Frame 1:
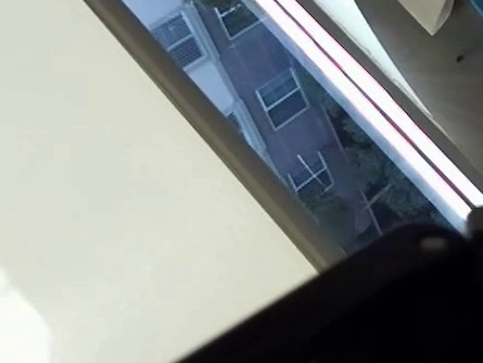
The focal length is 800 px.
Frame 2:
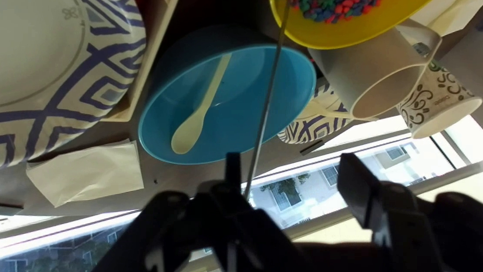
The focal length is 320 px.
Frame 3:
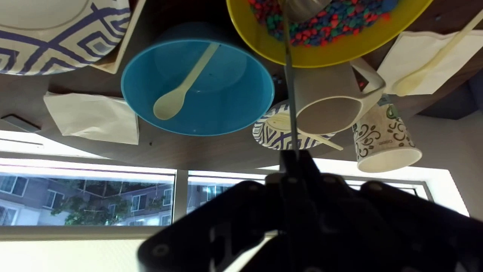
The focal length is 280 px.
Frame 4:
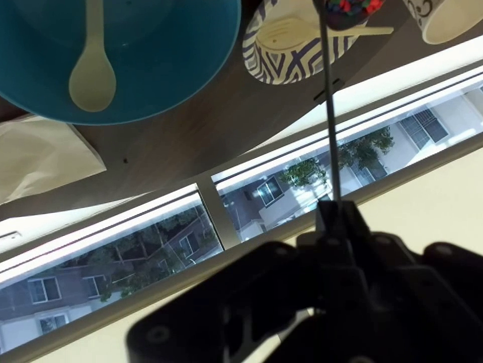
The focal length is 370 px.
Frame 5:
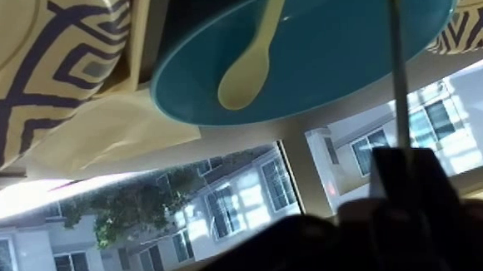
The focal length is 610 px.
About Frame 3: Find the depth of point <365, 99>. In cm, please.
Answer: 30 cm.
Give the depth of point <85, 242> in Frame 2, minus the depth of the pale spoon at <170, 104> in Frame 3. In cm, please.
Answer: 62 cm.
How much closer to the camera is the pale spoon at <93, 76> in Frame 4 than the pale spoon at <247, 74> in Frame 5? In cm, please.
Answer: 9 cm.
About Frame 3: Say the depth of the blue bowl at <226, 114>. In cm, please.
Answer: 40 cm.
